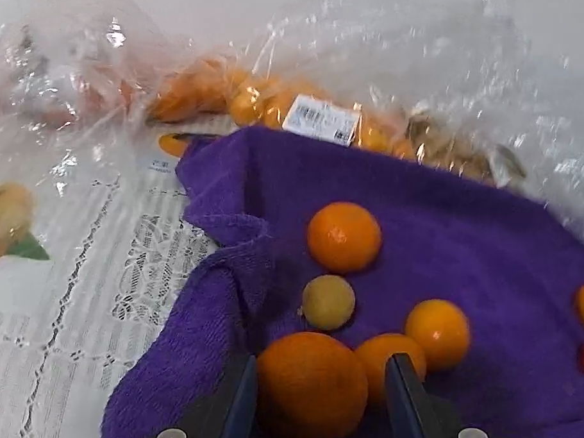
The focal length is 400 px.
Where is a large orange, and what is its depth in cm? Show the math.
Position in the image: (343, 233)
Edge pixels: (318, 212), (369, 263)
Apparent span = sqrt((369 - 318)**2 + (263 - 212)**2) = 72 px
Actual span ~ 3.9 cm
Depth = focal length * actual span / apparent span = 400 * 3.9 / 72 = 21.7 cm
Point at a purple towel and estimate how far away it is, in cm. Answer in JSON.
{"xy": [489, 250], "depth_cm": 28.2}
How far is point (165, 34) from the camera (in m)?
0.335
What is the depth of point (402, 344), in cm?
15.8
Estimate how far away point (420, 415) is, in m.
0.088
